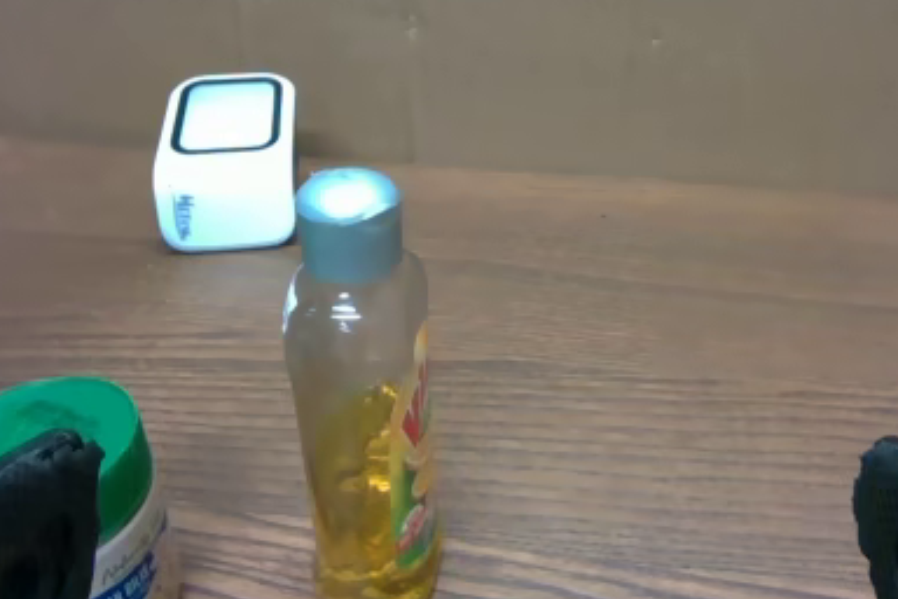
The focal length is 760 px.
| jaw tip to the yellow bottle seen at (358, 295) distance | 13.6cm |
